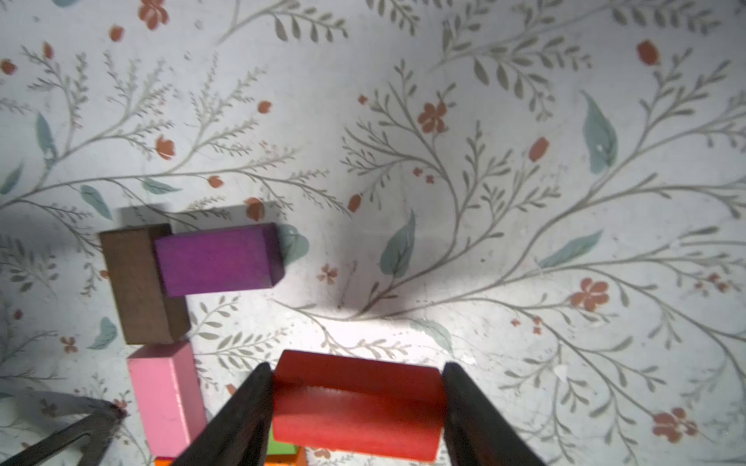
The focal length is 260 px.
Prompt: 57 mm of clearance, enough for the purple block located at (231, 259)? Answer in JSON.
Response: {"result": true}

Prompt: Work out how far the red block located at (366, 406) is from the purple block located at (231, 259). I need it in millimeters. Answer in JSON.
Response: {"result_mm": 86}

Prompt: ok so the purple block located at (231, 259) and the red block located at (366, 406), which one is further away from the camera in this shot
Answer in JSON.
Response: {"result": "purple block"}

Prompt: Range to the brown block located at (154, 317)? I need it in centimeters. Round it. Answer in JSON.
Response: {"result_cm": 14}

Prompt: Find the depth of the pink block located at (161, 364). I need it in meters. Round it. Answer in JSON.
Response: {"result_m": 0.14}

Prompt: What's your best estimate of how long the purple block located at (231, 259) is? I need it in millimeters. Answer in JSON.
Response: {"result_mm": 61}

